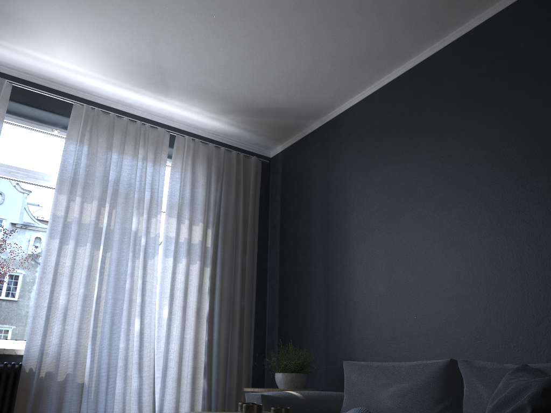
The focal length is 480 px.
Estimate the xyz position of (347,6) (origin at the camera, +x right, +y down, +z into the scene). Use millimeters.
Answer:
(473, -1367, 3144)

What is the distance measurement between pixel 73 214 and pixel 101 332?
2.97ft

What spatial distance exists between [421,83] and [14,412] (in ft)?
11.9

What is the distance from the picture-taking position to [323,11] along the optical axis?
10.4 ft

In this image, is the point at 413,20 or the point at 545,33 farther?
the point at 413,20

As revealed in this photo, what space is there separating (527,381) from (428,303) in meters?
1.25

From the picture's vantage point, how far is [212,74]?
3.87m

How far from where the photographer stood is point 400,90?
146 inches

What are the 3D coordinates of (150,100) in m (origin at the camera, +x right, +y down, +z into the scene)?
(-1.11, -1.01, 4.25)

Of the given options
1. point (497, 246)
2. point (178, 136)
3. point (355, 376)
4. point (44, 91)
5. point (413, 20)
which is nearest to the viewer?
point (497, 246)

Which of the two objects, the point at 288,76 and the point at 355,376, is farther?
the point at 288,76

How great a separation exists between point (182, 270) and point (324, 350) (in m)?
1.35

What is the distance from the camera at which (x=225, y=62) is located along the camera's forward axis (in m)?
3.72

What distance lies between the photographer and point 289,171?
4807 millimetres

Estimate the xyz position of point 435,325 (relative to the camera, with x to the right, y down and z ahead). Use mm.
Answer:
(1008, 699, 3005)

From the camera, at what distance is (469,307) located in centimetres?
283

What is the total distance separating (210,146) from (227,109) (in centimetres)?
39

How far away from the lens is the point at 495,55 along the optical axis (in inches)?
120

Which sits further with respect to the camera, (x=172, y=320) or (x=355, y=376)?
(x=172, y=320)

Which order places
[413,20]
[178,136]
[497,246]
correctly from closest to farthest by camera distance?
[497,246], [413,20], [178,136]

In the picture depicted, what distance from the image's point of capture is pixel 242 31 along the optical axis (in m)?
3.39

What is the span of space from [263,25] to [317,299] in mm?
2201

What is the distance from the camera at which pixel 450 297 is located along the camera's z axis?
116 inches
